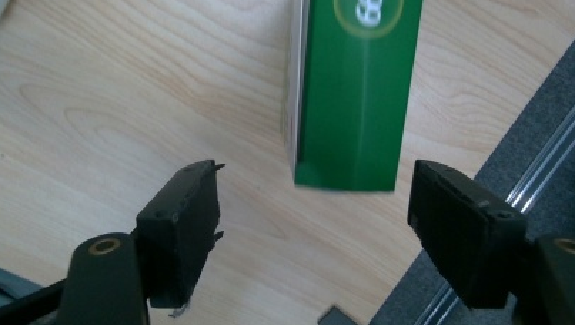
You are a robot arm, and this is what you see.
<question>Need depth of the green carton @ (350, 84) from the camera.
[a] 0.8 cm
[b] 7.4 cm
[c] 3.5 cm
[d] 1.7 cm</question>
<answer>b</answer>
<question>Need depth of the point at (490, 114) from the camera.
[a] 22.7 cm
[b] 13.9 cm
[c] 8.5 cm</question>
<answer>a</answer>
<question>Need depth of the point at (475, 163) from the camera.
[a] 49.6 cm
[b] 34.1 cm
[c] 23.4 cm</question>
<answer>c</answer>
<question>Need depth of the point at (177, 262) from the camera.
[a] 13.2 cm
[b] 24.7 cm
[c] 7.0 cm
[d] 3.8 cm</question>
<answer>c</answer>
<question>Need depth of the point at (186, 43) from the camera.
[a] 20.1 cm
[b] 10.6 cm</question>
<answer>a</answer>
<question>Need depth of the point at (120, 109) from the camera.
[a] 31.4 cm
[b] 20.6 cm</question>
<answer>b</answer>
